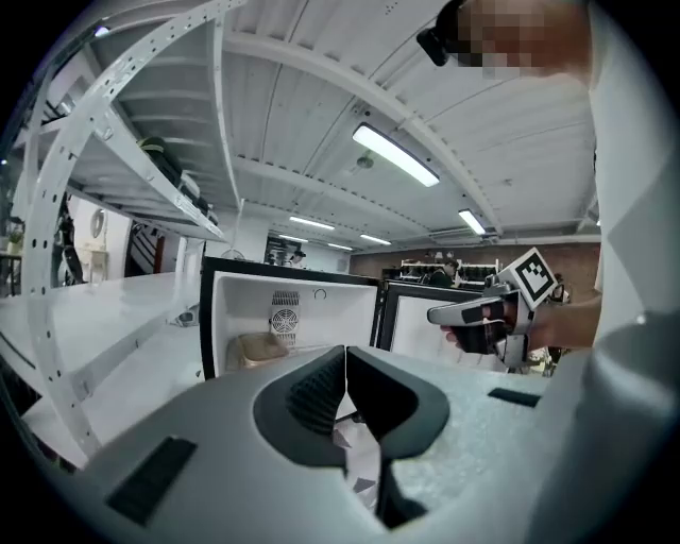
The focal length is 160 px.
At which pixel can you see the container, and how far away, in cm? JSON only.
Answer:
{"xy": [258, 349], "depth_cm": 35.8}

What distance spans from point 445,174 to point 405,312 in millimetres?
2481

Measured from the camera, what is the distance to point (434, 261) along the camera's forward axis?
4538 millimetres

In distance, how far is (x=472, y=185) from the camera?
182.0 centimetres

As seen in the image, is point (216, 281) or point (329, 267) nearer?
point (216, 281)

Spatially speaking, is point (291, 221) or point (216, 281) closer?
point (216, 281)

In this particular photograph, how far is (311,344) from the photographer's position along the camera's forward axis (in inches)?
21.51

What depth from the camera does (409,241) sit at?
492.4 centimetres

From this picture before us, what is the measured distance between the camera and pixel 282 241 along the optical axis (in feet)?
14.700

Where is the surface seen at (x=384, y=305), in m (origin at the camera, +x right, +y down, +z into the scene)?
(0.108, 0.093, 0.402)

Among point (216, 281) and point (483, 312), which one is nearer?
point (483, 312)

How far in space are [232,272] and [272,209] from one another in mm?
4489

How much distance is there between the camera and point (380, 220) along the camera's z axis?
161.69 inches

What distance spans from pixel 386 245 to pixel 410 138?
149.67 inches

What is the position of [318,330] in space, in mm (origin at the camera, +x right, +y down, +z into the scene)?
(-89, 227, 565)

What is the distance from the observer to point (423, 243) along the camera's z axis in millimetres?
4784

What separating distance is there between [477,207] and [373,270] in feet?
11.199

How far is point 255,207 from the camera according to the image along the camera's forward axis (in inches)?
155.65
